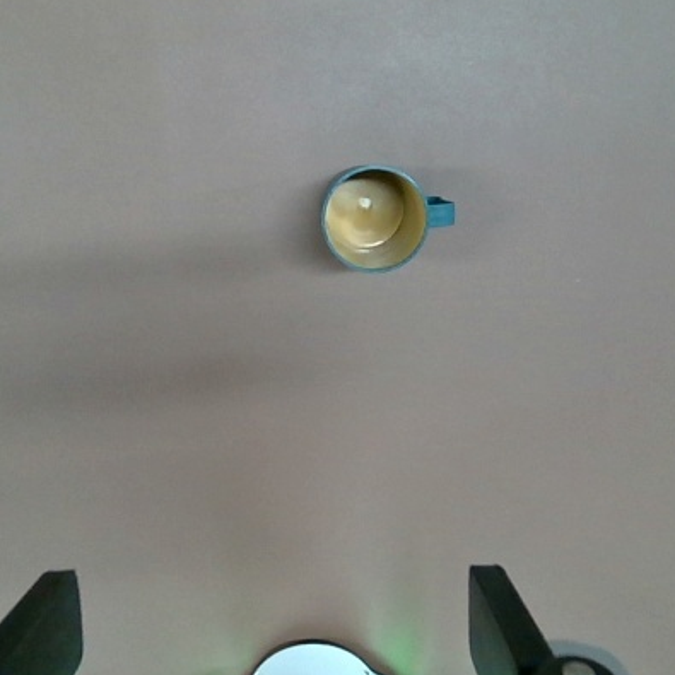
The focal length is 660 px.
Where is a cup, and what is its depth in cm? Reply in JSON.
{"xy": [376, 212], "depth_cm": 58.8}
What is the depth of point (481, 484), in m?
0.67
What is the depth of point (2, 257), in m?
0.60
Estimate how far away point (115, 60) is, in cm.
55.0
